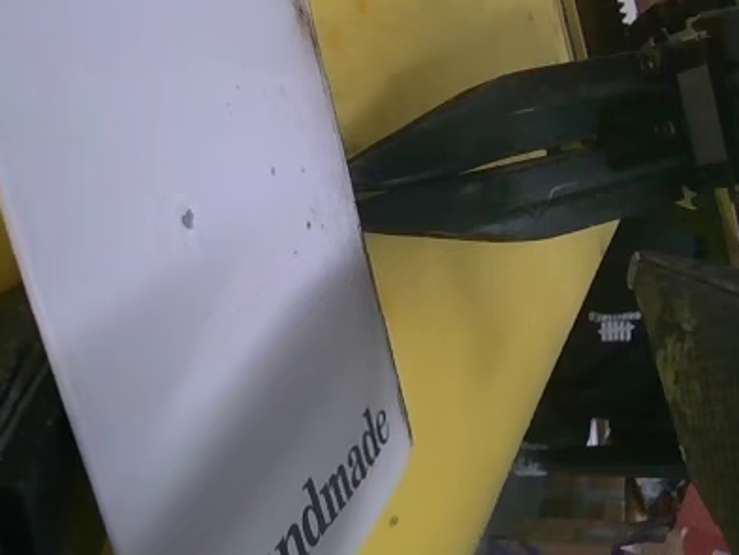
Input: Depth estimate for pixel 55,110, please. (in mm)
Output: ~63 mm.
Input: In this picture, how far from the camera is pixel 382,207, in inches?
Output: ~5.0 in.
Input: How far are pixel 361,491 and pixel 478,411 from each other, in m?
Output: ~0.081 m.
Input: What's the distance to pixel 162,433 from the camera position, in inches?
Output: ~2.7 in.
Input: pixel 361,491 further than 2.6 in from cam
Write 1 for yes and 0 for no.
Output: 1
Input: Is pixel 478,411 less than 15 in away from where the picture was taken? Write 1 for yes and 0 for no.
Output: 1
